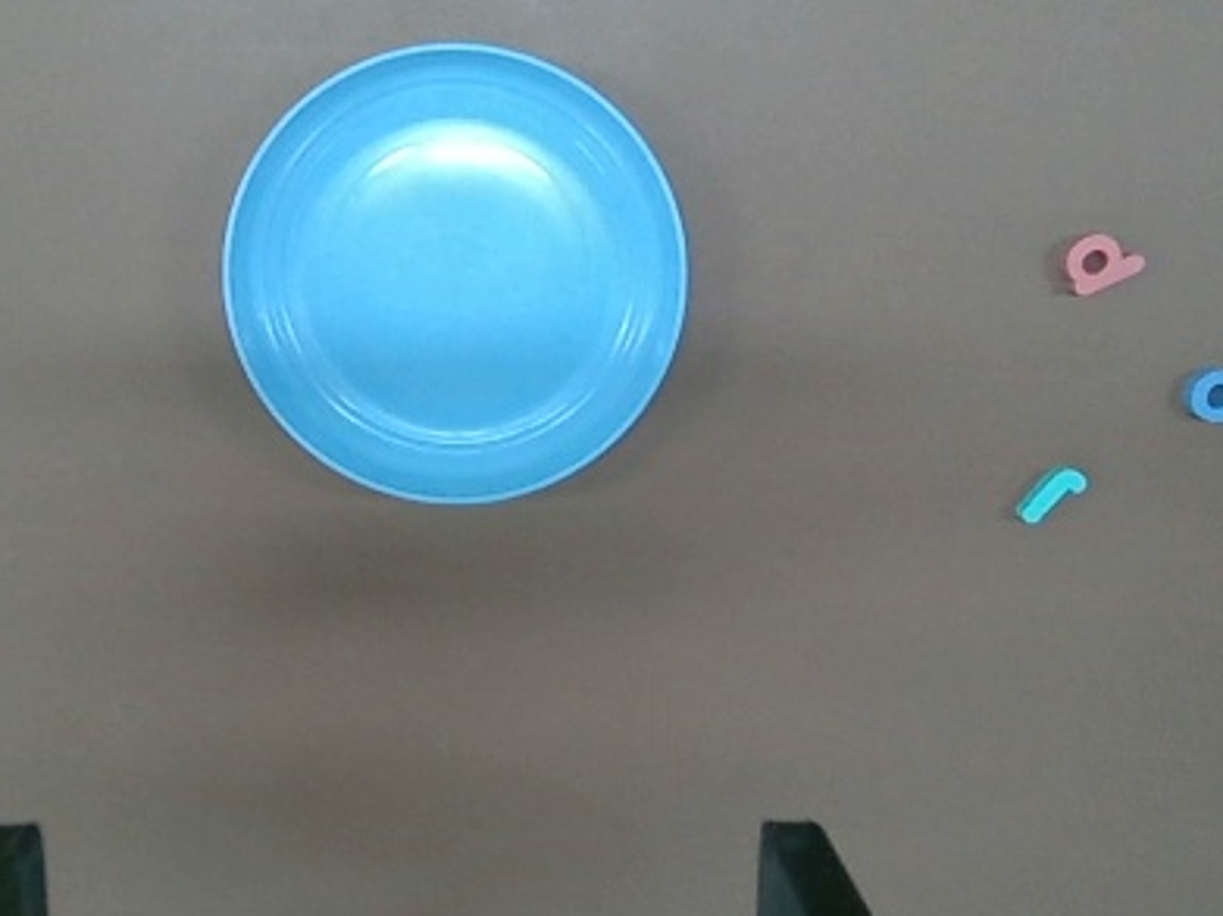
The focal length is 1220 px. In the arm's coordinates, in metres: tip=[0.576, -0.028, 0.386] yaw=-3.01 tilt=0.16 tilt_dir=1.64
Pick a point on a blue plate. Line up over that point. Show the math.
Blue plate: pixel (455, 254)
Where the gripper would land: (466, 320)
Gap right in the picture ≈ -0.004 m
Gap up in the picture ≈ 0.029 m
Picture right, in the arm's axes = (cos(yaw), sin(yaw)) = (cos(-3.01), sin(-3.01)) = (-0.991, -0.131)
Picture up, in the arm's axes = (-sin(yaw), cos(yaw)) = (0.131, -0.991)
Move = gap right × picture right + gap up × picture up = -0.004 × (-0.991, -0.131) + 0.029 × (0.131, -0.991) = (0.008, -0.028) m
Goal = tip + move = (0.576, -0.028) + (0.008, -0.028) = (0.584, -0.056) m
Distance to move = √(0.008² + (-0.028)²) = 0.029 m
Lined up before the move (within 0.02 m)? 0.029 ≥ 0.02, so no
